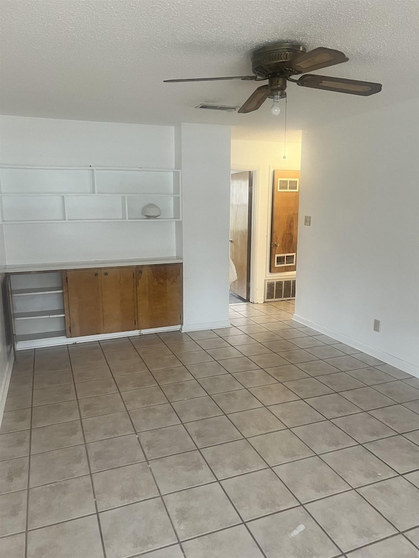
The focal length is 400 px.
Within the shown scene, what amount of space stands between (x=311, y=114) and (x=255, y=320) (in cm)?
261

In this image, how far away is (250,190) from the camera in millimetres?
6078

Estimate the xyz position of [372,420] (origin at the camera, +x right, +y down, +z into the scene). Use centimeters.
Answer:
(115, 100, 284)

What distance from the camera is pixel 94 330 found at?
4.45m

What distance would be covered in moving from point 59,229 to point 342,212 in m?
3.12

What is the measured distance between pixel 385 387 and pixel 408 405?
1.03ft

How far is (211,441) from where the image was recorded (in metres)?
2.59

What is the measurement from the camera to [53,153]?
14.3 feet

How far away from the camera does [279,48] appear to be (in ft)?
7.28

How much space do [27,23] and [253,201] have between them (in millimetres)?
4377

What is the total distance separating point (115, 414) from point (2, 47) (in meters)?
2.44

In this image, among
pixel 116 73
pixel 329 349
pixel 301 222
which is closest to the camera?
pixel 116 73

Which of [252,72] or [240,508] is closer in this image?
[240,508]

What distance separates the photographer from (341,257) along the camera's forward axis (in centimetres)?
439

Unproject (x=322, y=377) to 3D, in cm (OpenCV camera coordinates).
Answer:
(100, 87, 357)

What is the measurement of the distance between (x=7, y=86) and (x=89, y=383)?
2.45m

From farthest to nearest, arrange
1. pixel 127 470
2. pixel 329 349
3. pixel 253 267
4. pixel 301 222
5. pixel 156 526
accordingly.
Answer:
pixel 253 267, pixel 301 222, pixel 329 349, pixel 127 470, pixel 156 526

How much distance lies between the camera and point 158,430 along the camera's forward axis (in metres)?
2.72

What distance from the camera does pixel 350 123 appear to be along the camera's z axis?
414 cm

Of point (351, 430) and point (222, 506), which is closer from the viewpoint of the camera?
point (222, 506)

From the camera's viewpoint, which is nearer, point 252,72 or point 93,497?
point 93,497

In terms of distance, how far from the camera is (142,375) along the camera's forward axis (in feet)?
11.8

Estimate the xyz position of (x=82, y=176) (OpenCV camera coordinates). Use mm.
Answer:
(-1423, -1147, 4508)
